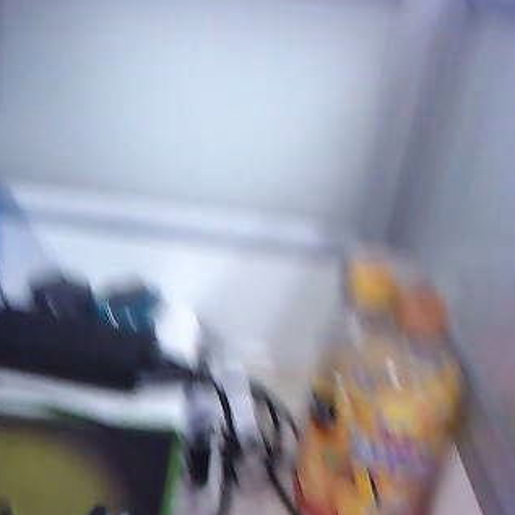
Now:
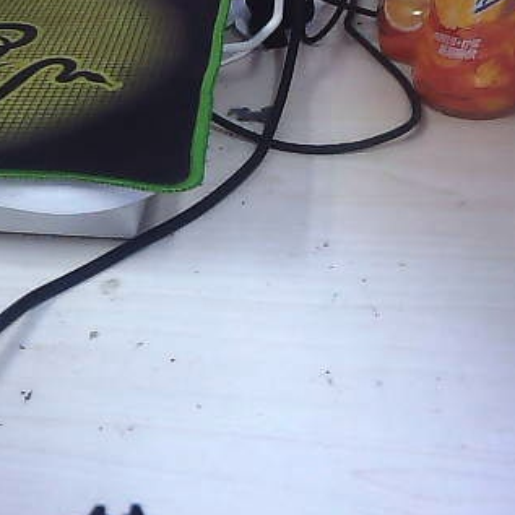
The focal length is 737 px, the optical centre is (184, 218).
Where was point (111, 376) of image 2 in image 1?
out of view
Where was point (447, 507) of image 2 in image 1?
out of view
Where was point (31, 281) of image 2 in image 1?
out of view
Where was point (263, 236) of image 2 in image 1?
out of view
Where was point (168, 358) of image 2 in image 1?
out of view
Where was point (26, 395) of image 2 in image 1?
out of view
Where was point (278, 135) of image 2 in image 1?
out of view
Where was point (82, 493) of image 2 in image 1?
out of view
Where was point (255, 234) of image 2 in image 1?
out of view
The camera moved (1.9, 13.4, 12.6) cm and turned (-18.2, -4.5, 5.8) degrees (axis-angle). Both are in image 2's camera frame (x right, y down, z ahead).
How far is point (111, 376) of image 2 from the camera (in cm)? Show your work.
Match in image 1: out of view, so can't triangulate
Estimated depth ~ 28.5 cm
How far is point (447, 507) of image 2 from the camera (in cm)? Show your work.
Match in image 1: out of view, so can't triangulate
Estimated depth ~ 23.7 cm
